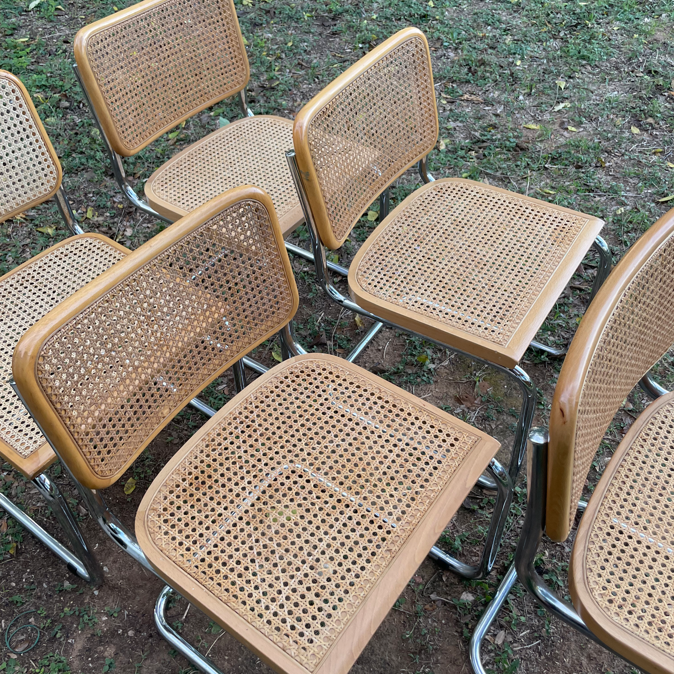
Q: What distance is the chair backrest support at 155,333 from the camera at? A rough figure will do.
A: 132 centimetres
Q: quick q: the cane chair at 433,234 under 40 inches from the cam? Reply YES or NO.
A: NO
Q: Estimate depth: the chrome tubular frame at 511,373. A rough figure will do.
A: 149 centimetres
